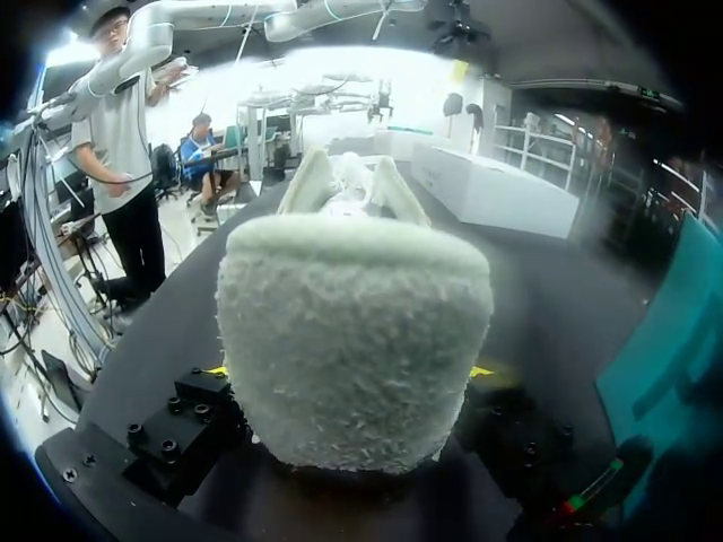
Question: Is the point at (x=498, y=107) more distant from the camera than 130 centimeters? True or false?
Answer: True

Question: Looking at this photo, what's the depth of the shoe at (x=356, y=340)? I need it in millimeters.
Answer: 44 millimeters

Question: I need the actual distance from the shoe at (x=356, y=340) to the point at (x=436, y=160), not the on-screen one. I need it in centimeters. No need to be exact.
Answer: 51 centimeters

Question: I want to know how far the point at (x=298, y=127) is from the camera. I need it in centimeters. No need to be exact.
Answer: 318 centimeters

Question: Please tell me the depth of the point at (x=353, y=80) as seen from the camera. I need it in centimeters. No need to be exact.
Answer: 122 centimeters

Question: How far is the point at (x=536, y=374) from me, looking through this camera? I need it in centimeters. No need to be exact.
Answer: 13 centimeters

